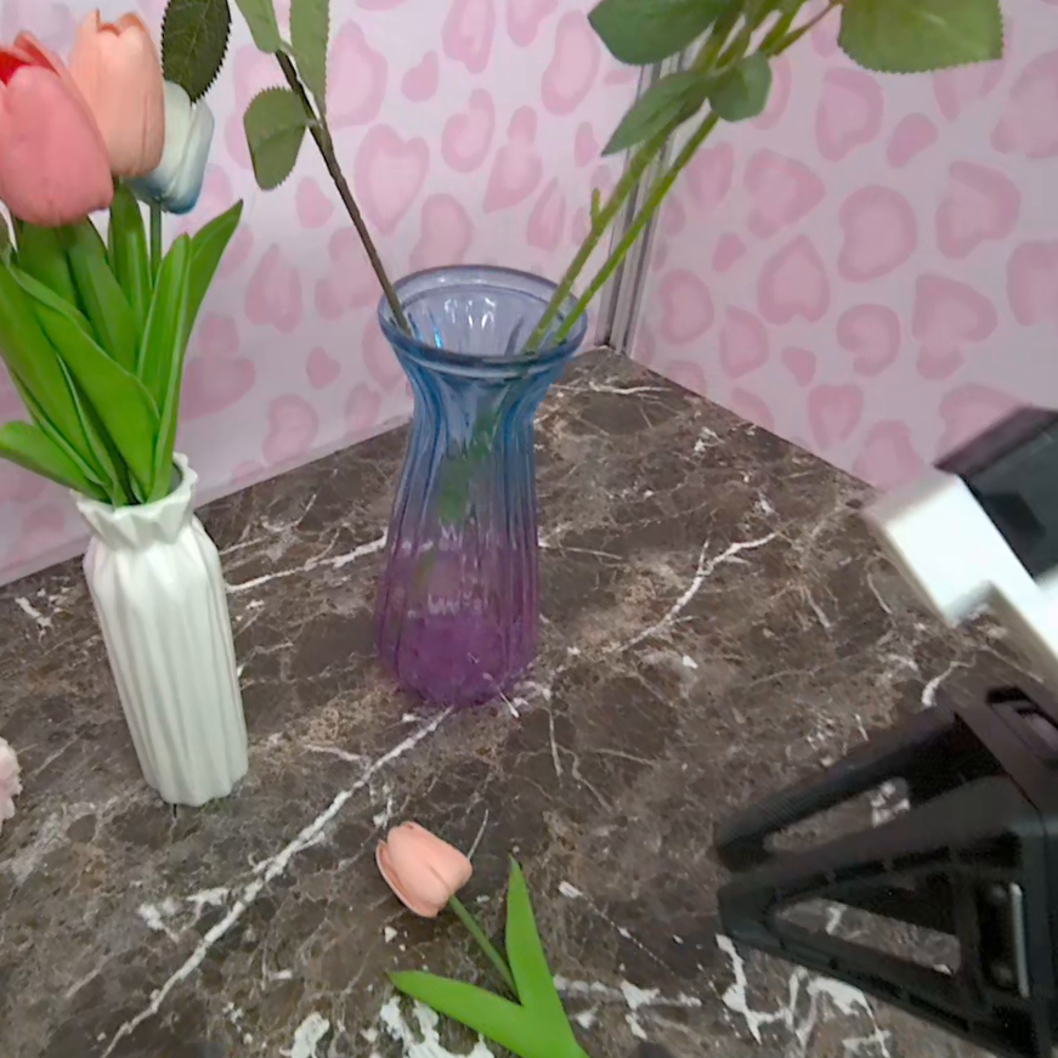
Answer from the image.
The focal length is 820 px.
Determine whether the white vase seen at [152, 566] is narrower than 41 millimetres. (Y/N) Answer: N.
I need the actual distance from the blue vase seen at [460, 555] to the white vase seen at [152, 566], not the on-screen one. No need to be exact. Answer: 166 millimetres.
